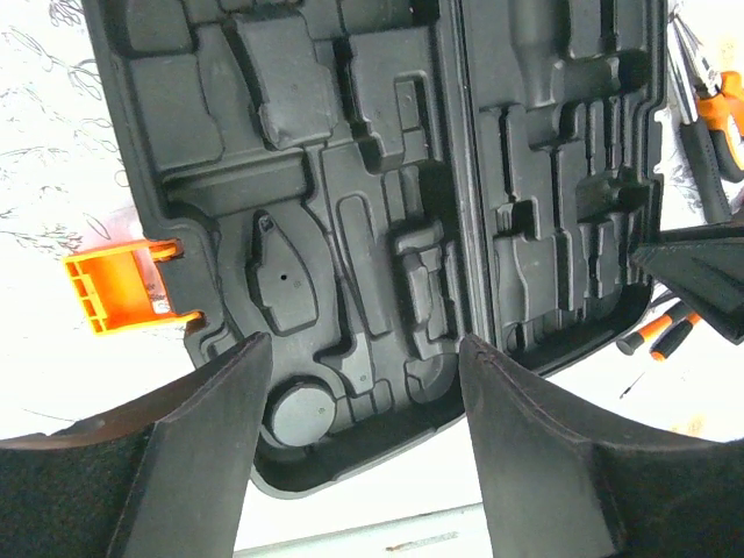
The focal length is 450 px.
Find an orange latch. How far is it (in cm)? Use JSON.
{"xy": [116, 286], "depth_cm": 18.2}
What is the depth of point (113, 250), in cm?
16.9
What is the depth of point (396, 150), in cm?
20.8
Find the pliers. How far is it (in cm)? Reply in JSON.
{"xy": [721, 116], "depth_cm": 32.9}
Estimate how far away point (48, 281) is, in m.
0.184
